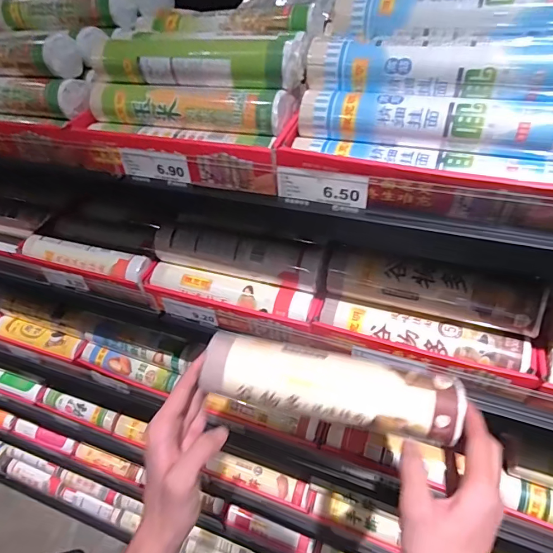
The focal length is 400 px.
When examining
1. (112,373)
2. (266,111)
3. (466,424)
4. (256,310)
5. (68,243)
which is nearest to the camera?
(466,424)

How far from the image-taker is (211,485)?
3.101ft

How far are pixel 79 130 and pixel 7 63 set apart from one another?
13.8cm

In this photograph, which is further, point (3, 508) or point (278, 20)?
point (3, 508)

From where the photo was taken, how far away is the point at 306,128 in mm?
405

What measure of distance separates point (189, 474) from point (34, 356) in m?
0.774

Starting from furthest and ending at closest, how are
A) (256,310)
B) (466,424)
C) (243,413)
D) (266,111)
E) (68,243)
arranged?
(243,413) → (68,243) → (256,310) → (266,111) → (466,424)

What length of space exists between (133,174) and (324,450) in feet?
1.733

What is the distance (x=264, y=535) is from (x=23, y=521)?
1.071m

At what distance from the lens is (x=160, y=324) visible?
0.631m

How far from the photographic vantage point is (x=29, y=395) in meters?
1.128

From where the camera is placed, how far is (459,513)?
0.945 ft

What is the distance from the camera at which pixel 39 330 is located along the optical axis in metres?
0.904

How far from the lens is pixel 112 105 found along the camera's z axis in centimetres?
45.9

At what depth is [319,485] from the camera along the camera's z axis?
85.2 cm

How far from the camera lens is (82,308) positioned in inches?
33.16

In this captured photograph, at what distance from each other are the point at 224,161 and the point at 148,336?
19.47 inches

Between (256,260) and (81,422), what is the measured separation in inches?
33.12

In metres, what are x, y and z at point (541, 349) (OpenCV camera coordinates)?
(0.304, 0.084, 0.456)

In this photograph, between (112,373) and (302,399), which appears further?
(112,373)

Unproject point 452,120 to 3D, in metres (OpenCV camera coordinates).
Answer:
(0.155, -0.137, 0.349)

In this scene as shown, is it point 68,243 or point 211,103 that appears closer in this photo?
point 211,103

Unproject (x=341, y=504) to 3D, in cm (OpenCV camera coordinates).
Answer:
(13.5, 47.5, 83.0)
